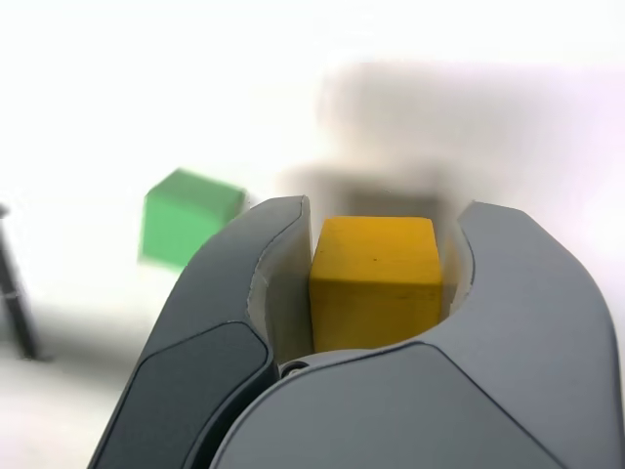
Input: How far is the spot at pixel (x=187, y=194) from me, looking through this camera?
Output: 0.189 m.
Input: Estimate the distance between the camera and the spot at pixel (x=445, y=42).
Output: 0.172 m.
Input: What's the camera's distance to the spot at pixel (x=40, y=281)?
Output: 0.270 m.
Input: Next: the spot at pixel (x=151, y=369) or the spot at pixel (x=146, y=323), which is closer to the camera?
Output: The spot at pixel (x=151, y=369).
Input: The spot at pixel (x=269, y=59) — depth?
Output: 0.184 m.
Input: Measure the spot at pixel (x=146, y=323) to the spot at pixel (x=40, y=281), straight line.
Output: 0.080 m.
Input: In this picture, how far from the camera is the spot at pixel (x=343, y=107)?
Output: 0.191 m.
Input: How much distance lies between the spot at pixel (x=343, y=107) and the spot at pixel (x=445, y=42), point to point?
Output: 0.054 m.
